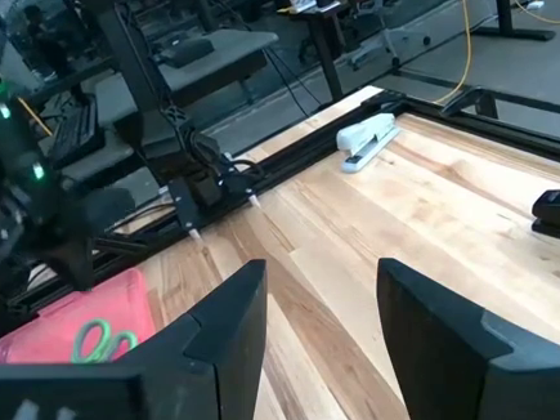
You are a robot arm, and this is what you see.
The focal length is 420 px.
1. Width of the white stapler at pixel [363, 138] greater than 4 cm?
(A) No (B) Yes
B
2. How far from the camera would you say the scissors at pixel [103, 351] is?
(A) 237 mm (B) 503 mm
B
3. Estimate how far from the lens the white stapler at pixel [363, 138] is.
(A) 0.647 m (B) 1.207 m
A
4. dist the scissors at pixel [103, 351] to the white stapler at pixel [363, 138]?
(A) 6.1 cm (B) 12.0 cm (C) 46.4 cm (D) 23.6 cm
C
